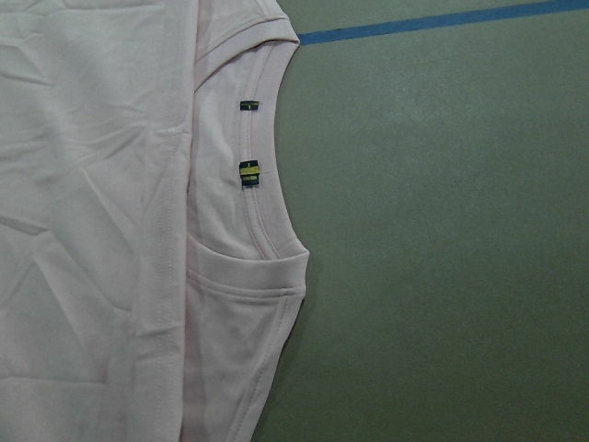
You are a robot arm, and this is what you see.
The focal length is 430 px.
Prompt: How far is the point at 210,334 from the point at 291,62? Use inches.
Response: 7.4 inches

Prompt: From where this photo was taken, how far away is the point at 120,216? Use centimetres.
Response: 26.9 centimetres

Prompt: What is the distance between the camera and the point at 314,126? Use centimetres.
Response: 27.5 centimetres

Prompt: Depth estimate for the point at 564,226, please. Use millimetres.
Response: 232 millimetres

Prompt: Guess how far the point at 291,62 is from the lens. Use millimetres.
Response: 295 millimetres

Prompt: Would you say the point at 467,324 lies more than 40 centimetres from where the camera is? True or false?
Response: False

